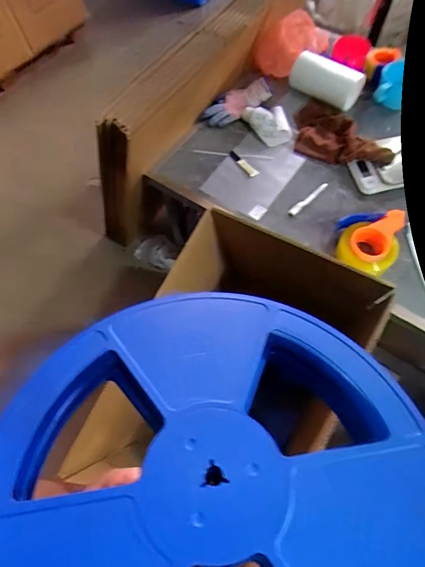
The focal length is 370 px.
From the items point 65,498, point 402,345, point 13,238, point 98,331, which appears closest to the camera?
point 65,498

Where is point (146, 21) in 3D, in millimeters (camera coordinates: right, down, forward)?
(-375, -1495, 2112)

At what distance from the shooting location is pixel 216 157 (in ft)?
3.235

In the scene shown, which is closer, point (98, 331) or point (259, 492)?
point (259, 492)

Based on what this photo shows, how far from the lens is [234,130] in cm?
99.2

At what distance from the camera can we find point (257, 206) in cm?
93.0

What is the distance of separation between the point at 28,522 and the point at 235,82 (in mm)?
1124

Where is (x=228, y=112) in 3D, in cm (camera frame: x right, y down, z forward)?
(4.4, -47.2, 102.4)

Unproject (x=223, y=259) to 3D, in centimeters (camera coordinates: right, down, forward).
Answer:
(2.0, -4.5, 69.5)

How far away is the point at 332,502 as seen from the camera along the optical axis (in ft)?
0.810

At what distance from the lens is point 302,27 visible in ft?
3.391

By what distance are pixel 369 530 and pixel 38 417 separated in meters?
0.248

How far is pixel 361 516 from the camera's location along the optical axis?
0.795ft

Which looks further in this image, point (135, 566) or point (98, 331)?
point (98, 331)

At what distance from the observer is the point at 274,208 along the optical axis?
0.916 metres

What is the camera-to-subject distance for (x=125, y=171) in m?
0.946

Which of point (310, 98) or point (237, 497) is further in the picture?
point (310, 98)

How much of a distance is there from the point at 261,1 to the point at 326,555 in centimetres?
104.5

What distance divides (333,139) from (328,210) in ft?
0.688

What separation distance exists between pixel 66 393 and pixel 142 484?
100 millimetres

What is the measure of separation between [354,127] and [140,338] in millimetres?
868

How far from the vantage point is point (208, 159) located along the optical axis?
98.9 cm

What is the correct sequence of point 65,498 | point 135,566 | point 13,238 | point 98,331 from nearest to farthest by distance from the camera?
point 135,566 < point 65,498 < point 98,331 < point 13,238
